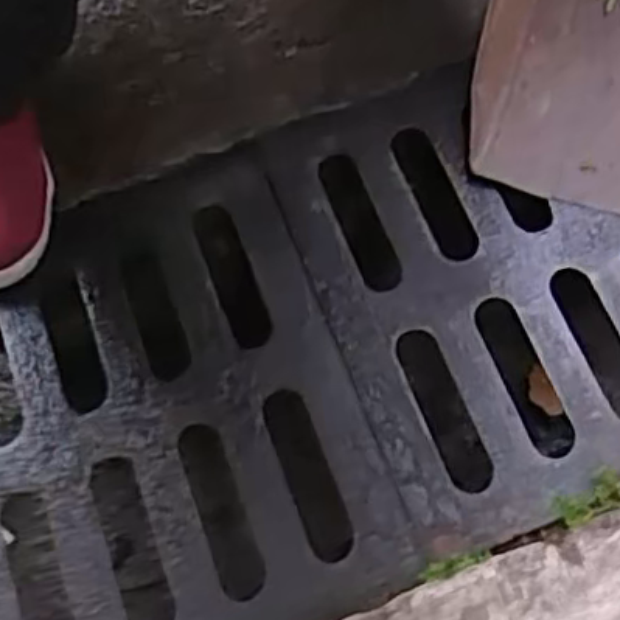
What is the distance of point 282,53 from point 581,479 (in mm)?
342

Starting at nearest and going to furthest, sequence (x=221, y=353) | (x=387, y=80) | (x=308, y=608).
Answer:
(x=308, y=608) < (x=221, y=353) < (x=387, y=80)

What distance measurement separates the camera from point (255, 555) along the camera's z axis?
0.521 meters

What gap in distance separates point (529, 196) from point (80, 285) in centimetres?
28.5

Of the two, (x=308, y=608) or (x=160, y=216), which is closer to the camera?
(x=308, y=608)

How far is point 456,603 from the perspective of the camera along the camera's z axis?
0.370 meters

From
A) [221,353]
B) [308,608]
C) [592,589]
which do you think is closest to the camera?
[592,589]

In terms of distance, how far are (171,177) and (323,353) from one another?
0.516 ft

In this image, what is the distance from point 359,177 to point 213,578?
0.257 m

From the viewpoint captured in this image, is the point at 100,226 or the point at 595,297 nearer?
the point at 595,297

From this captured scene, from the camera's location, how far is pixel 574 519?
19.75 inches

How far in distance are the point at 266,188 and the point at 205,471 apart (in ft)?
0.598

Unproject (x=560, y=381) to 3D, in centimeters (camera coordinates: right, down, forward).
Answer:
(14.5, 4.2, 53.3)

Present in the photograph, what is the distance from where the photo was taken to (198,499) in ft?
1.751

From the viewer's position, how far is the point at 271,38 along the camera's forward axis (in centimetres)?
63.8

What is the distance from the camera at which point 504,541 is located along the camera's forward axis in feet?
1.664

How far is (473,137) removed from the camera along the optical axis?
1.904 ft

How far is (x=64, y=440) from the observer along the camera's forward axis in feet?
1.818

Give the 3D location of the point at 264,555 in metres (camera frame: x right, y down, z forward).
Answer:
(-0.024, 0.133, 0.520)

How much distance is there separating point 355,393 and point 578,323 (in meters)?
0.140

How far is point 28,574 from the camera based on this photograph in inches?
20.85

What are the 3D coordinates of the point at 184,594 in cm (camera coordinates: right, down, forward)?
(-6.7, 15.2, 51.8)

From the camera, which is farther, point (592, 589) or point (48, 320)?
point (48, 320)
